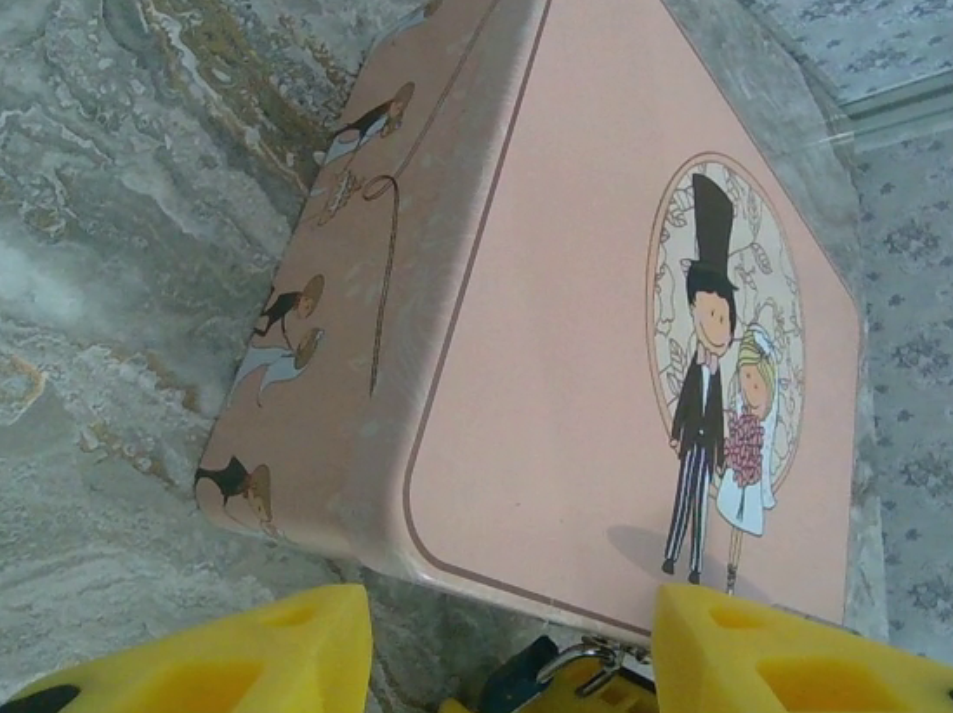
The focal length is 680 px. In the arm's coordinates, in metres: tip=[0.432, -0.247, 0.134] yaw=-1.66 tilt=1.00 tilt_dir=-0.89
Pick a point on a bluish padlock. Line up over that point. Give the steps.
Bluish padlock: at (514, 682)
Going straight down, the gripper lands at: (170, 559)
Offset right in the image ≈ 0.117 m
Offset up in the image ≈ -0.050 m
Image right, in the arm's axes = (cos(yaw), sin(yaw)) = (cos(-1.66), sin(-1.66)) = (-0.089, -0.996)
Image up, in the arm's axes = (-sin(yaw), cos(yaw)) = (0.996, -0.089)
Move = offset right × image right + offset up × image up = 0.117 × (-0.089, -0.996) + (-0.050) × (0.996, -0.089) = (-0.060, -0.112) m
New position = tip + move = (0.432, -0.247) + (-0.060, -0.112) = (0.372, -0.359) m
Distance to move = √((-0.060)² + (-0.112)²) = 0.127 m
Already lined up (within 0.02 m)? 0.127 ≥ 0.02, so no
